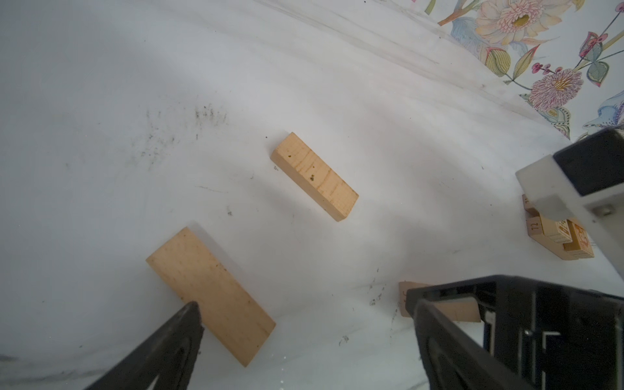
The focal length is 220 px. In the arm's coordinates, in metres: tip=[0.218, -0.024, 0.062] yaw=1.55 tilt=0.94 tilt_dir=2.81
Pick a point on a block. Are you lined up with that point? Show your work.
Block: pixel (183, 262)
Going straight down, the gripper lands at: (273, 308)
Offset right in the picture ~ -0.055 m
Offset up in the picture ~ 0.023 m
Picture right, in the arm's axes = (cos(yaw), sin(yaw)) = (cos(1.55), sin(1.55)) = (0.021, 1.000)
Picture up, in the arm's axes = (-sin(yaw), cos(yaw)) = (-1.000, 0.021)
Move = offset right * picture right + offset up * picture up = -0.055 * (0.021, 1.000) + 0.023 * (-1.000, 0.021) = (-0.024, -0.055) m
Target = tip + move = (0.218, -0.024) + (-0.024, -0.055) = (0.194, -0.079) m
Length of the move = sqrt((-0.024)**2 + (-0.055)**2) = 0.060 m
Lined up (within 0.02 m)? 0.060 >= 0.02, so no
